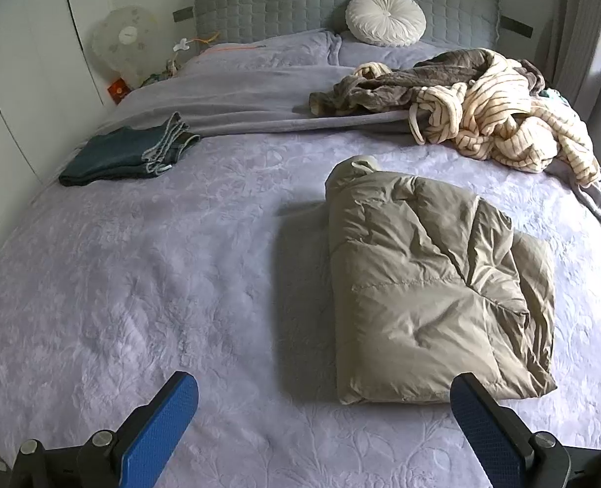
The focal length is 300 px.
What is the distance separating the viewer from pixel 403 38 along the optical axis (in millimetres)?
1102

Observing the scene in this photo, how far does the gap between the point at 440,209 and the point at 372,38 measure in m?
1.212

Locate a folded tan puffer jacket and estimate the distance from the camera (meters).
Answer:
(437, 286), 0.328 meters

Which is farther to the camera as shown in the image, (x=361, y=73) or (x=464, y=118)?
(x=361, y=73)

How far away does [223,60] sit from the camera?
48.29 inches

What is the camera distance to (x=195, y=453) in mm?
303

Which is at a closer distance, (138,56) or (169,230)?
(169,230)

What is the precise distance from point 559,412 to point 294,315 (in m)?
0.432

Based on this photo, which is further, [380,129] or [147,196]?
[380,129]

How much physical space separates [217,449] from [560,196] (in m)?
0.870

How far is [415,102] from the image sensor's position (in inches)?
25.13

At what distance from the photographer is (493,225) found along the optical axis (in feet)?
1.116

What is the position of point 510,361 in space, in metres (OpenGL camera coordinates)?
(0.250, -0.132, -0.278)

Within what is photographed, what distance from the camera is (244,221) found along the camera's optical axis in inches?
21.50

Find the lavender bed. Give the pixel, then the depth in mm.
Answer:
(147,295), 453 mm

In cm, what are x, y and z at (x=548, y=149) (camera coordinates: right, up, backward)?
(61.7, 27.0, -55.7)

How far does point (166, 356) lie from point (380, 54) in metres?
1.370

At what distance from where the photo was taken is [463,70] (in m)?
0.599

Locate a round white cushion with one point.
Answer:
(386, 17)

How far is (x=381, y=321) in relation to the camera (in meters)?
0.319
